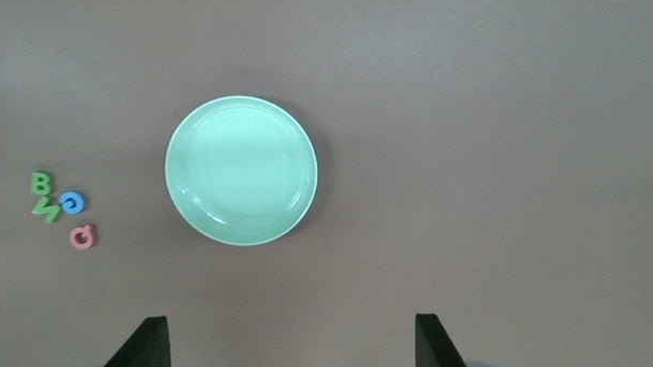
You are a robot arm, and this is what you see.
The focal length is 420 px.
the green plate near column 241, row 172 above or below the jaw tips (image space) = above
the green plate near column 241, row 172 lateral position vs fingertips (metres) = left: 0.091
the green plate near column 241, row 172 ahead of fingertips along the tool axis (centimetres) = 40.4
